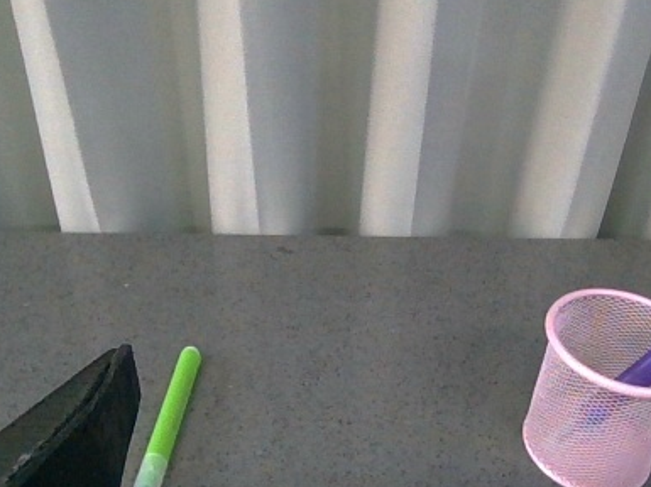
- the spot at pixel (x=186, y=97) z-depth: 62.4 cm.
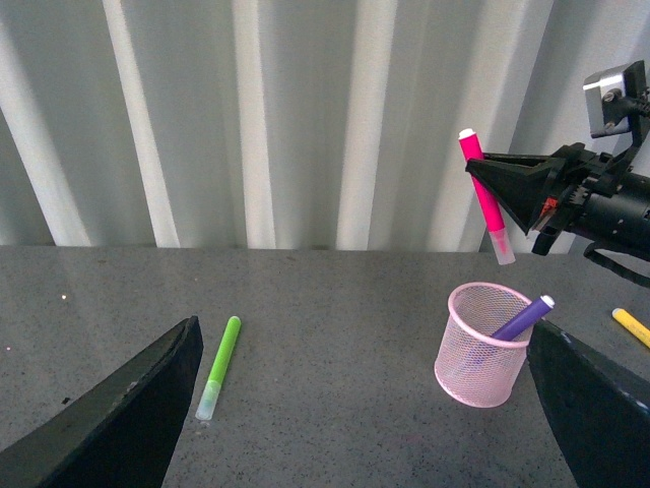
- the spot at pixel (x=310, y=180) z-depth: 62.7 cm.
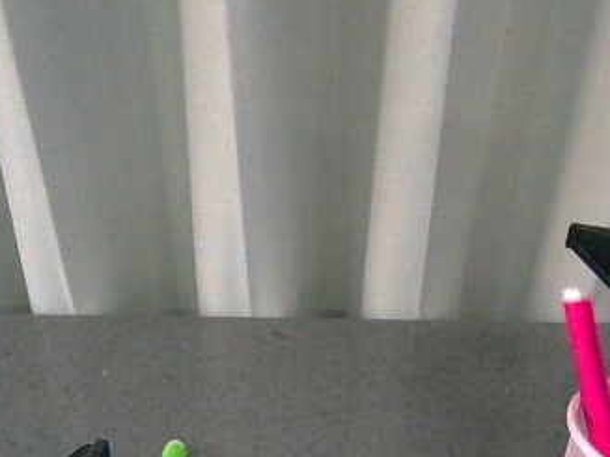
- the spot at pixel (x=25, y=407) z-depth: 53.7 cm.
